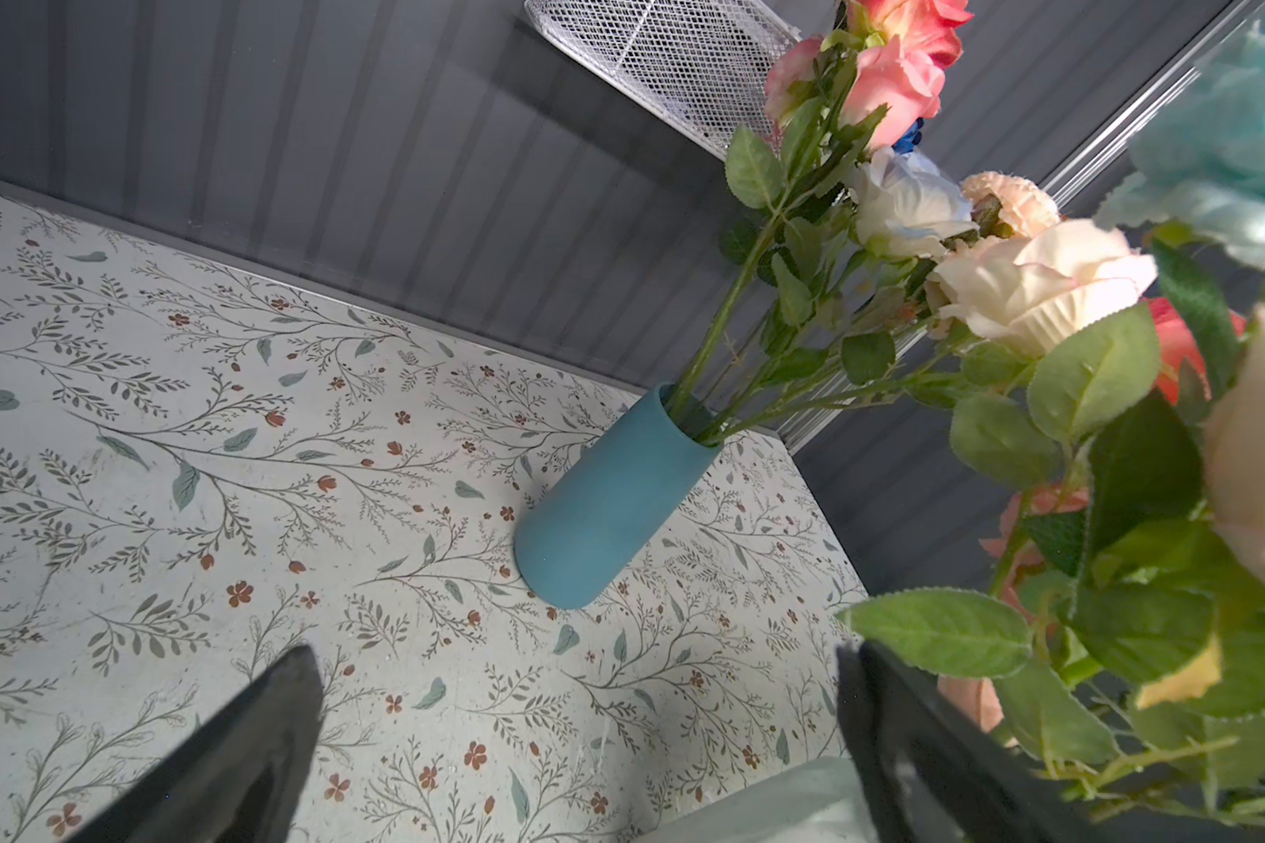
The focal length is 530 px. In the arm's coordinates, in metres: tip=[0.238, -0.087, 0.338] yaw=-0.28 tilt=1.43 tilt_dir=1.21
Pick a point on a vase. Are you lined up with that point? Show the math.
Vase: at (606, 508)
Spot straight below the gripper: below the image
Gap right in the image: about 0.141 m
Gap up in the image: about 0.242 m
Image right, in the arm's axes = (cos(yaw), sin(yaw)) = (cos(-0.28), sin(-0.28)) = (0.961, -0.276)
Image up, in the arm's axes = (-sin(yaw), cos(yaw)) = (0.276, 0.961)
Move = gap right * image right + gap up * image up = 0.141 * (0.961, -0.276) + 0.242 * (0.276, 0.961) = (0.202, 0.194) m
Target = tip + move = (0.238, -0.087) + (0.202, 0.194) = (0.440, 0.107) m
Length of the move = sqrt(0.202^2 + 0.194^2) = 0.280 m
Lined up (within 0.02 m)? 0.280 >= 0.02, so no
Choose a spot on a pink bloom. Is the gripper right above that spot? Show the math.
Pink bloom: at (901, 82)
Spot straight below the gripper: below the image
Gap right in the image: about 0.140 m
Gap up in the image: about 0.290 m
Image right, in the arm's axes = (cos(yaw), sin(yaw)) = (cos(-0.28), sin(-0.28)) = (0.961, -0.276)
Image up, in the arm's axes = (-sin(yaw), cos(yaw)) = (0.276, 0.961)
Move = gap right * image right + gap up * image up = 0.140 * (0.961, -0.276) + 0.290 * (0.276, 0.961) = (0.215, 0.240) m
Target = tip + move = (0.238, -0.087) + (0.215, 0.240) = (0.453, 0.153) m
Length of the move = sqrt(0.215^2 + 0.240^2) = 0.322 m
Lined up (within 0.02 m)? 0.322 >= 0.02, so no
